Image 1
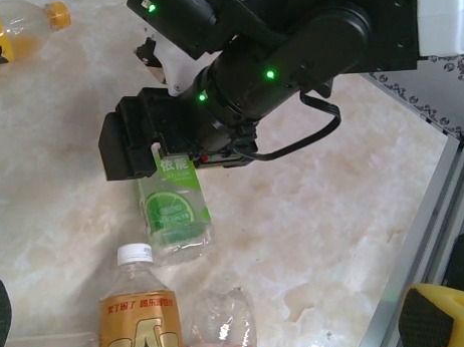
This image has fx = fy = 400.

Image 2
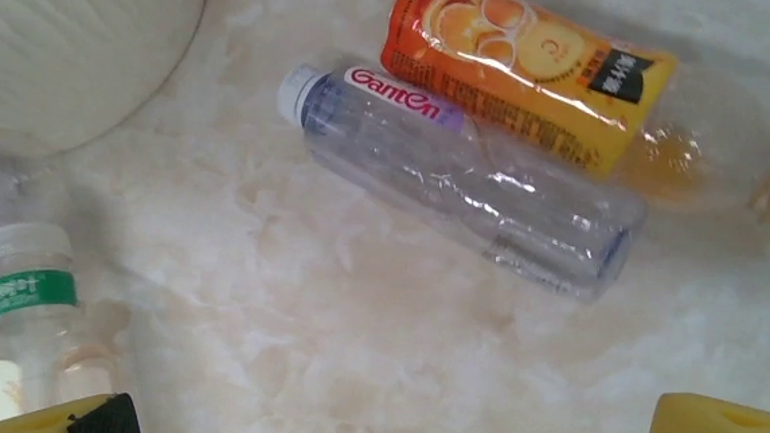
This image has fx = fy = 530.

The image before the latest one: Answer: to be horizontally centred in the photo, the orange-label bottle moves right.
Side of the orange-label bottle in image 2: right.
